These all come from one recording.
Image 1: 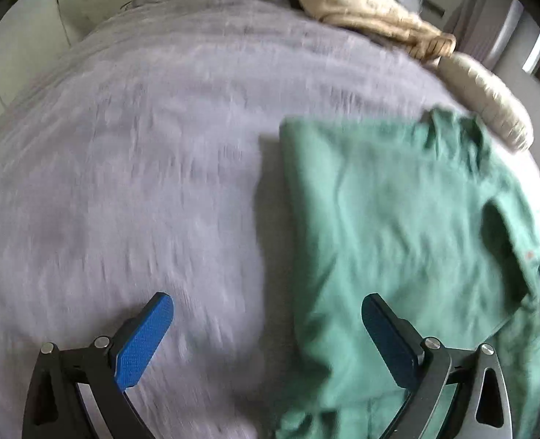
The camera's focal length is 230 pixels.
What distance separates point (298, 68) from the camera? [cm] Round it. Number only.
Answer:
24
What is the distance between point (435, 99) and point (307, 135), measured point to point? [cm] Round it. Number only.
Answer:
35
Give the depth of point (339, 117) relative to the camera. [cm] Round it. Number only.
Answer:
20
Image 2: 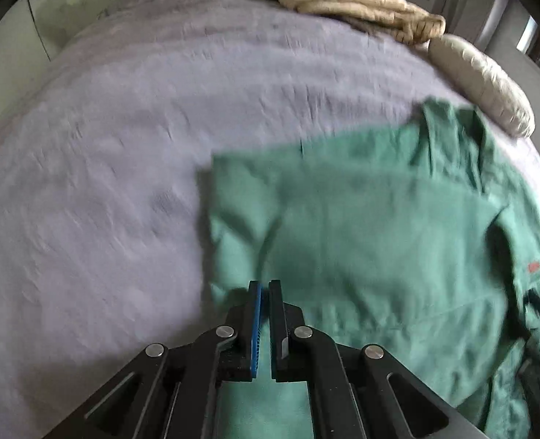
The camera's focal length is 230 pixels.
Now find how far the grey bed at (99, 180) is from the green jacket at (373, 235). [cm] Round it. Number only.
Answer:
19
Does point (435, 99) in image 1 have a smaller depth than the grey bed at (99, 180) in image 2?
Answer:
no
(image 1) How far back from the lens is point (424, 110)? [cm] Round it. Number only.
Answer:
25
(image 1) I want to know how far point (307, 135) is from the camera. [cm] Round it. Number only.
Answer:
17
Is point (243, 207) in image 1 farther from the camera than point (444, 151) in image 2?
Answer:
no
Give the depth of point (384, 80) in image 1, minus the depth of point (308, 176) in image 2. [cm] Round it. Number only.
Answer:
13
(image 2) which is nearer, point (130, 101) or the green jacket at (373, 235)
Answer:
green jacket at (373, 235)
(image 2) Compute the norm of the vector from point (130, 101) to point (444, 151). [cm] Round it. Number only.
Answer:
32
